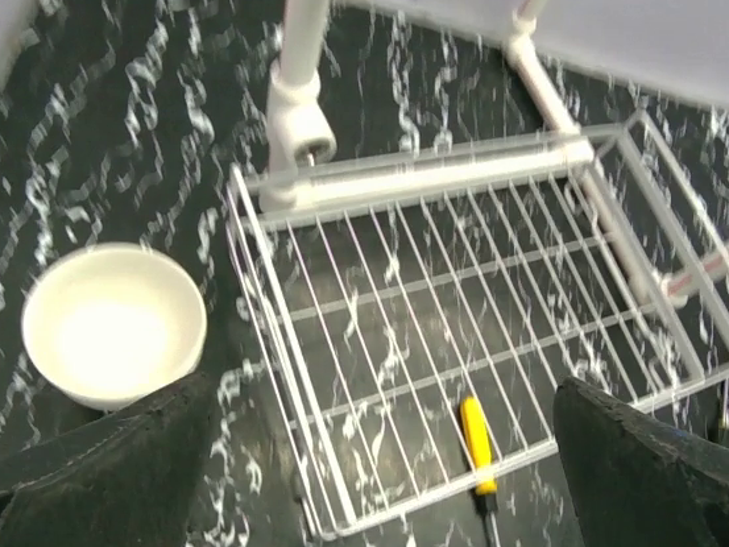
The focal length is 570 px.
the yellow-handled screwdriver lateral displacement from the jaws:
0.075m to the right.
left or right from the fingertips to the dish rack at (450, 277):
Right.
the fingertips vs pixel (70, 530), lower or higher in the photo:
Higher.
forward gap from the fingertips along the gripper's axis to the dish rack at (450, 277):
0.315m.
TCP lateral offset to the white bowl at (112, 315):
0.210m to the left.
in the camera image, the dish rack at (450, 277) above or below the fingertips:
Above.
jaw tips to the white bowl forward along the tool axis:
0.194m.
